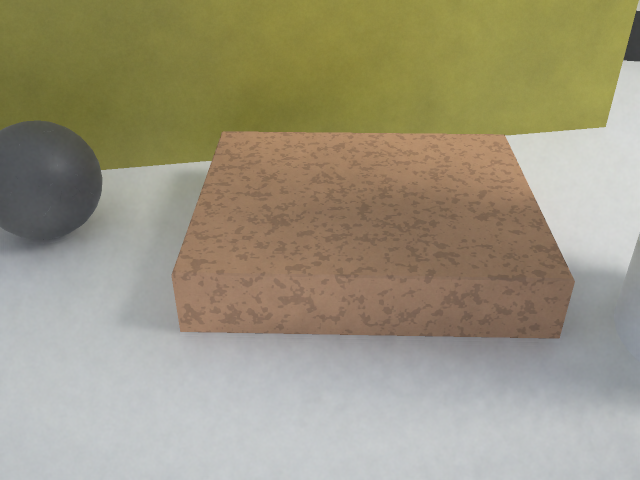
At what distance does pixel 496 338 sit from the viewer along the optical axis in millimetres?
266

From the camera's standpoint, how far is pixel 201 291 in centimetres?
25.6

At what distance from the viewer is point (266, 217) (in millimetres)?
285

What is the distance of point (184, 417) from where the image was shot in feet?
0.763

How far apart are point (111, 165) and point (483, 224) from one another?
0.726ft

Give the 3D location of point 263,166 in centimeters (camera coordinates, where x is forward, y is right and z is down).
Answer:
(32.4, -2.8, -3.6)

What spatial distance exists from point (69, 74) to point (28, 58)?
2.1 centimetres

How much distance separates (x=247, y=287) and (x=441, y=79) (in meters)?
0.206

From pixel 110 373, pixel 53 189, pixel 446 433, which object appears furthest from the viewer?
pixel 53 189

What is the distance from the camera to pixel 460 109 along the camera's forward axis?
408 mm

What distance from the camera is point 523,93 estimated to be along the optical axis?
1.344 ft

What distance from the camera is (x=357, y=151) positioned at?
13.29 inches

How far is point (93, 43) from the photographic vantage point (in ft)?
1.135

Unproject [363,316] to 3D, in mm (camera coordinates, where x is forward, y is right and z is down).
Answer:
(261, 17, 30)

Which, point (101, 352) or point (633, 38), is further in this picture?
point (633, 38)

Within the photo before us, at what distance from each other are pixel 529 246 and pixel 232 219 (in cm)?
12.4

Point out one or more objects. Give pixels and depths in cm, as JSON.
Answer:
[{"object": "ball", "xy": [46, 180], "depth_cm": 29.2}]

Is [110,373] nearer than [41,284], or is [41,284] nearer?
[110,373]
